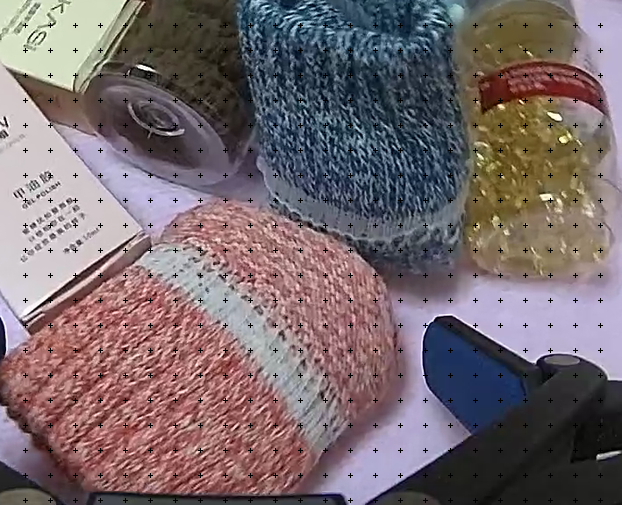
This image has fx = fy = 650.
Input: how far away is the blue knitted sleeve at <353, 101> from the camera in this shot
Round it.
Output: Approximately 13cm.
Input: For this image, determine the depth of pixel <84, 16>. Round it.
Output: Approximately 19cm.
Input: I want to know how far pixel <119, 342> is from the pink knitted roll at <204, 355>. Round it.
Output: Approximately 2cm.
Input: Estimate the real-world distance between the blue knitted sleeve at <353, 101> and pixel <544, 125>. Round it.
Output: Approximately 6cm.
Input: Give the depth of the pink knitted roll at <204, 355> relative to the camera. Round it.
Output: Approximately 14cm.
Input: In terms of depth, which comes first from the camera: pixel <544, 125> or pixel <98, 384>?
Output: Pixel <98, 384>.
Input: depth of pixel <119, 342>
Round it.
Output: Approximately 14cm.
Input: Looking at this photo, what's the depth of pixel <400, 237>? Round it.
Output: Approximately 16cm.
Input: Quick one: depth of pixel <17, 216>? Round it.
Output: Approximately 15cm.
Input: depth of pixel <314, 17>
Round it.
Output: Approximately 14cm.
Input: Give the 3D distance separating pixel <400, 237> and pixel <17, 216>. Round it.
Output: Approximately 10cm.
